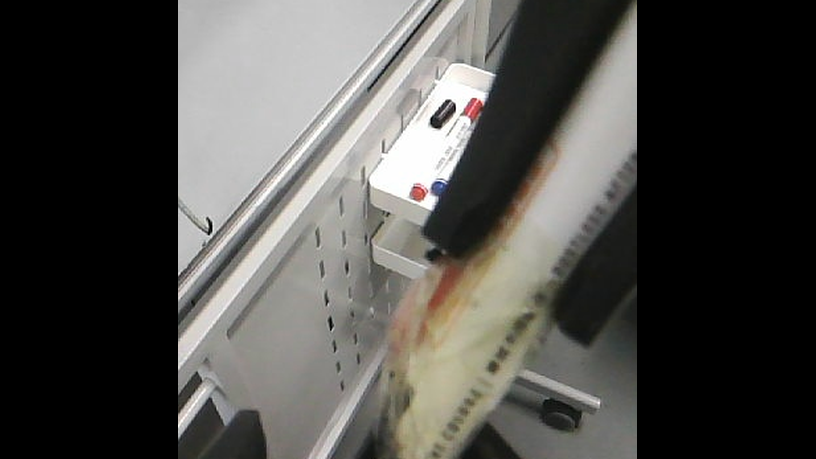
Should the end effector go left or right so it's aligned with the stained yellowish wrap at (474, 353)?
right
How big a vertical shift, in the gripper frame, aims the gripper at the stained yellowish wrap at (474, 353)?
up: 27 millimeters
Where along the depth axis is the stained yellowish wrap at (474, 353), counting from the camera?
95 millimeters
